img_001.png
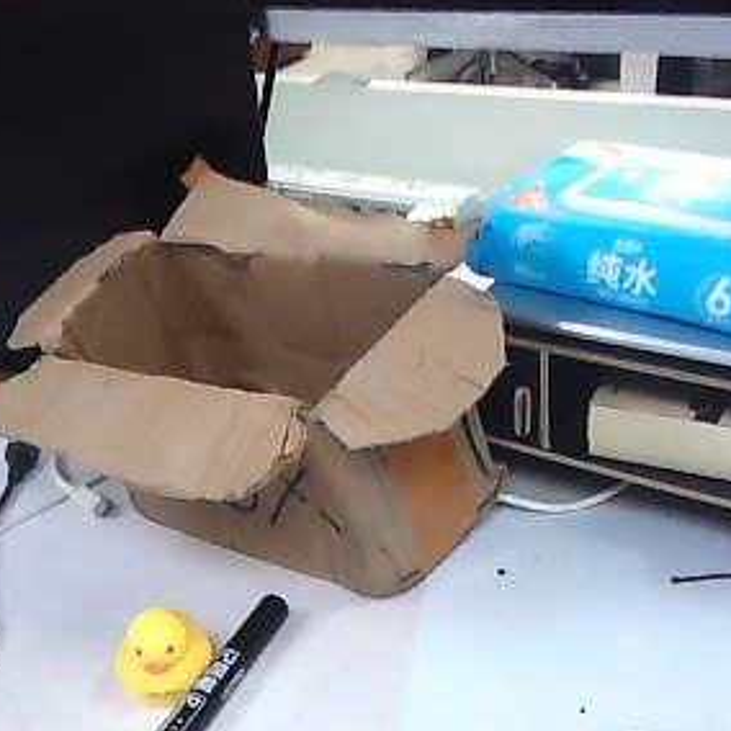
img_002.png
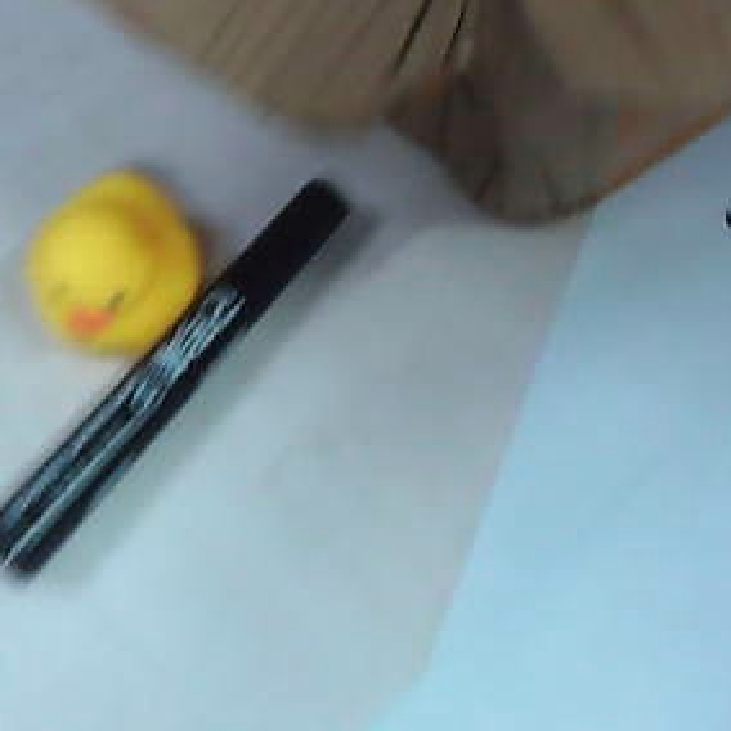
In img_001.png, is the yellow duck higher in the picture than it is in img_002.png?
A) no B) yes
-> A) no
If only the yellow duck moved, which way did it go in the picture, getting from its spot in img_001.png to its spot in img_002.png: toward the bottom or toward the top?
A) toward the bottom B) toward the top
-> B) toward the top
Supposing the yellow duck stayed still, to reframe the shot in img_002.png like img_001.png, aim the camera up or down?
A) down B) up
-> B) up
